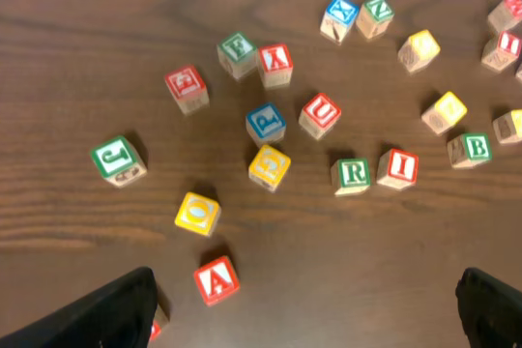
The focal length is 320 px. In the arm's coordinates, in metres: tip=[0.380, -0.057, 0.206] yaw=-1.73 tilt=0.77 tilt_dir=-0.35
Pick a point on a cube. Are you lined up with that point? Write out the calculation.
Cube: at (269, 167)
Where the gripper would land if lowered vertically: (261, 274)
Error right in the image ≈ 0.000 m
Error up in the image ≈ 0.095 m
Image right, in the arm's axes = (cos(yaw), sin(yaw)) = (cos(-1.73), sin(-1.73)) = (-0.159, -0.987)
Image up, in the arm's axes = (-sin(yaw), cos(yaw)) = (0.987, -0.159)
Move = error right × image right + error up × image up = 0.000 × (-0.159, -0.987) + 0.095 × (0.987, -0.159) = (0.094, -0.015) m
New position = tip + move = (0.380, -0.057) + (0.094, -0.015) = (0.474, -0.072) m
Distance to move = √(0.094² + (-0.015)²) = 0.095 m
Lined up (within 0.02 m)? 0.095 ≥ 0.02, so no
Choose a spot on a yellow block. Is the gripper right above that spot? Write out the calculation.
Yellow block: at (449, 106)
Where the gripper would land if lowered vertically: (261, 274)
Error right in the image ≈ 0.191 m
Error up in the image ≈ 0.177 m
Image right, in the arm's axes = (cos(yaw), sin(yaw)) = (cos(-1.73), sin(-1.73)) = (-0.159, -0.987)
Image up, in the arm's axes = (-sin(yaw), cos(yaw)) = (0.987, -0.159)
Move = error right × image right + error up × image up = 0.191 × (-0.159, -0.987) + 0.177 × (0.987, -0.159) = (0.144, -0.217) m
New position = tip + move = (0.380, -0.057) + (0.144, -0.217) = (0.524, -0.274) m
Distance to move = √(0.144² + (-0.217)²) = 0.260 m
Lined up (within 0.02 m)? 0.260 ≥ 0.02, so no
